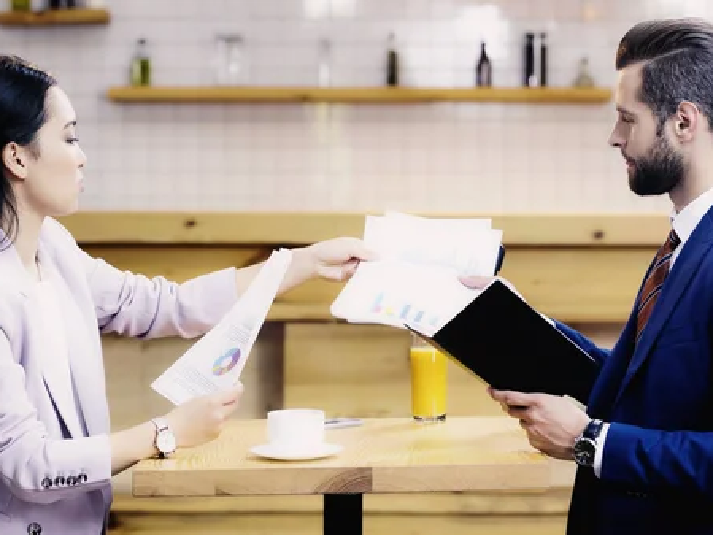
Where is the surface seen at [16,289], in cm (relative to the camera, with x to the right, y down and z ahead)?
(-54, 4, 172)

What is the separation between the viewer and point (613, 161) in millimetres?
4966

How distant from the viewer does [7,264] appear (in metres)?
1.75

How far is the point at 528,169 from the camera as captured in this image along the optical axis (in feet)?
16.4

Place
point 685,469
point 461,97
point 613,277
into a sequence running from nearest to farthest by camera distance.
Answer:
point 685,469, point 613,277, point 461,97

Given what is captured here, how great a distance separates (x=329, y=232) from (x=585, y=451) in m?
1.64

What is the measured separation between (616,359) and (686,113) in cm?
40

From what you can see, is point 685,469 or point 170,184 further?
point 170,184

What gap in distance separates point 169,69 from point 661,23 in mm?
3660

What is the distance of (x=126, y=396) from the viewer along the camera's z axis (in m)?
3.13

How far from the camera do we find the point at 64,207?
185 centimetres

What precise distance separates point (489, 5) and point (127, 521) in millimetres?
3006

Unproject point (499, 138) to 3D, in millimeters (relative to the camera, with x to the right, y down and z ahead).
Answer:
(664, -598, 4999)

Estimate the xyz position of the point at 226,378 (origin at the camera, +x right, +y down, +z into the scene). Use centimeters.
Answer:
(-20, 17, 170)

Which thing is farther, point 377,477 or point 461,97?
point 461,97

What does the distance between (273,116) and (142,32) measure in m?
0.72

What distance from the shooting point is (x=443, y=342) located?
5.22 feet

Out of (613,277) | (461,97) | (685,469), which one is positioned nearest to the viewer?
(685,469)

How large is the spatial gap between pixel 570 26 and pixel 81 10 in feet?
7.34

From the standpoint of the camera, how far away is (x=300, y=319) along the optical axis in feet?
10.1

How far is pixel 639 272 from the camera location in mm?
3086

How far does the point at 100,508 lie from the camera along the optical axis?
1.81 meters

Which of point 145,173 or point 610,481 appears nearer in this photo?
point 610,481
